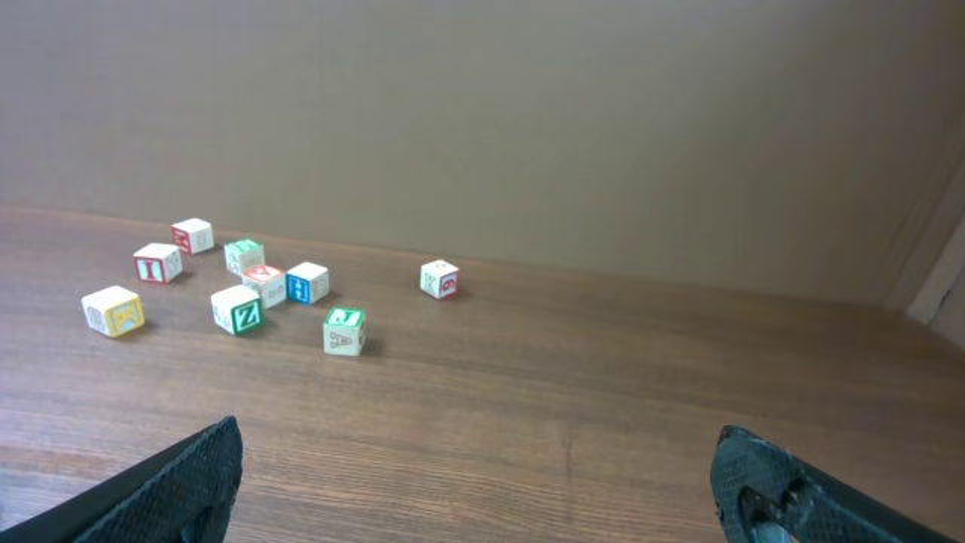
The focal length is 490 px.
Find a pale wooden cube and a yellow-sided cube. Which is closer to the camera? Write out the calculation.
Pale wooden cube: pixel (159, 266), depth ~ 49.7 cm
Yellow-sided cube: pixel (112, 306), depth ~ 40.4 cm
Compare the depths: 40.4 < 49.7
Closer to the camera: yellow-sided cube
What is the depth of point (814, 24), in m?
0.52
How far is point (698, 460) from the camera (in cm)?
35.7
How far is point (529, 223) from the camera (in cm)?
62.6
